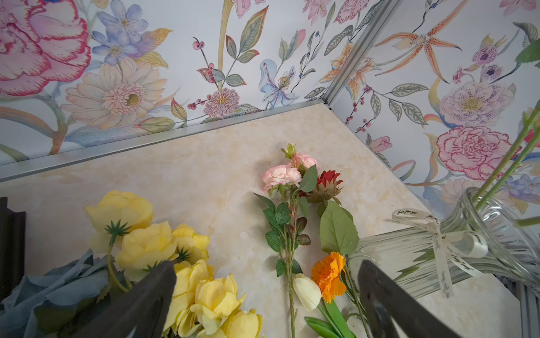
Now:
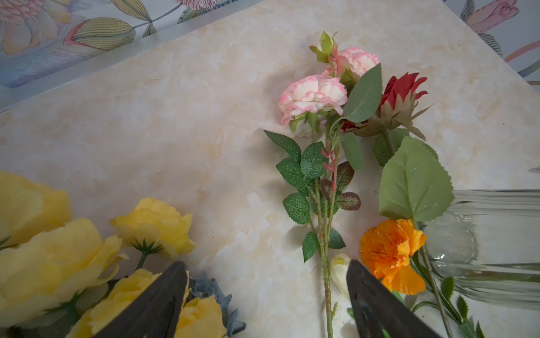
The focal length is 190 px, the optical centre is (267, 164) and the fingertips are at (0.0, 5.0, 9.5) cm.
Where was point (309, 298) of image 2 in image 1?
[279, 307]
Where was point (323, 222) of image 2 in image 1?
[288, 254]
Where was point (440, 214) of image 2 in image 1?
[354, 249]
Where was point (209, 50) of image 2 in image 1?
[221, 142]
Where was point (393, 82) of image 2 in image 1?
[324, 173]
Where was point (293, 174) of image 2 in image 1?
[271, 218]
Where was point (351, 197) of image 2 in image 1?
[305, 237]
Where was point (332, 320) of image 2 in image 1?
[294, 322]
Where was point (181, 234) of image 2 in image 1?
[204, 247]
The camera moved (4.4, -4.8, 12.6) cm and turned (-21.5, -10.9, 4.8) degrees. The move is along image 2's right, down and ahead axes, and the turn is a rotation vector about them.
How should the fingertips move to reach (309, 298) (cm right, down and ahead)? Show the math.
In image 1: (279, 307)
Lens distortion: small
Corrected for the turn = (279, 307) rotated by (21.5, 10.9, -4.8) degrees = (319, 217)
Disparity in y = 217 - 298 = -81 px
Pixels from centre = 217 - 164 = 53 px
Depth = (focal length × move down - pixels from centre × move ahead) / disparity = (190 × (-4.8) - 53 × 12.6) / (-81) = (-912 - 667.8) / (-81) = -1579.8 / (-81) = 19.5 cm
Right of the camera ≈ 4.3 cm
Down from the camera ≈ 12.8 cm
From the fingertips = (right, down, depth) - fingertips = (4.3, 12.8, 19.5) - (0.0, 5.0, 9.5) = (4.3, 7.8, 10.0) cm
Between the fingers? no
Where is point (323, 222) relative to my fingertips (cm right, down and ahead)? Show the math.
In image 1: (288, 254)
Lens distortion: small, but non-square pixels can throw off triangulation
Depth ≈ 20.0 cm
Right of the camera ≈ 5.9 cm
Down from the camera ≈ 5.7 cm
From the fingertips = (right, down, depth) - fingertips = (5.9, 5.7, 20.0) - (0.0, 5.0, 9.5) = (5.9, 0.7, 10.5) cm
Between the fingers? no
